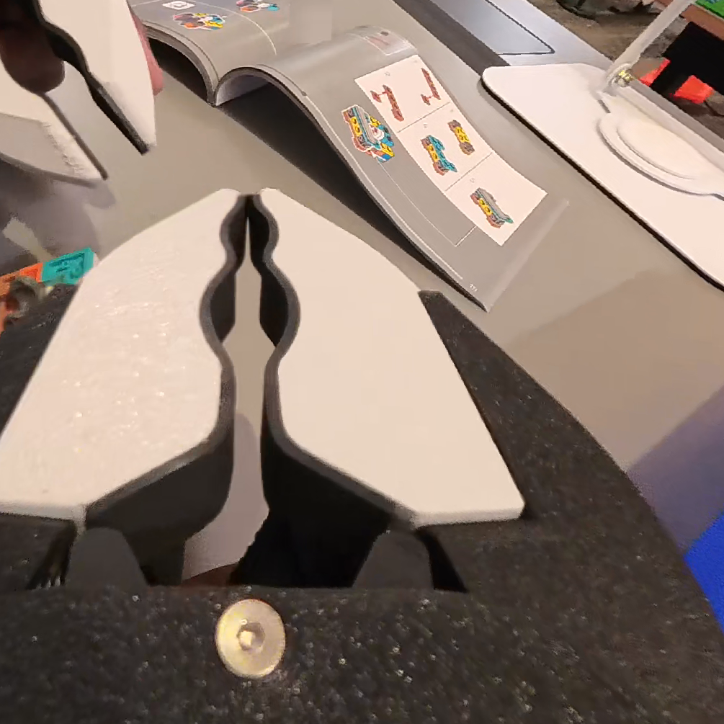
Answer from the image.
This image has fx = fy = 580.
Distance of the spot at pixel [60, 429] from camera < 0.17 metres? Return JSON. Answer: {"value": true}
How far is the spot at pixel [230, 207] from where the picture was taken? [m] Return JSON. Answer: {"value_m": 0.111}
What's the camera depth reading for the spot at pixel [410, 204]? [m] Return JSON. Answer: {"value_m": 0.280}
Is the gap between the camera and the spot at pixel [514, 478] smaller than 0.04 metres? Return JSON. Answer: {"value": false}
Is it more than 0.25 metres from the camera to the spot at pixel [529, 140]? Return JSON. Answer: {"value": true}
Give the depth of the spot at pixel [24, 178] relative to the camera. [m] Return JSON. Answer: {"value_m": 0.208}
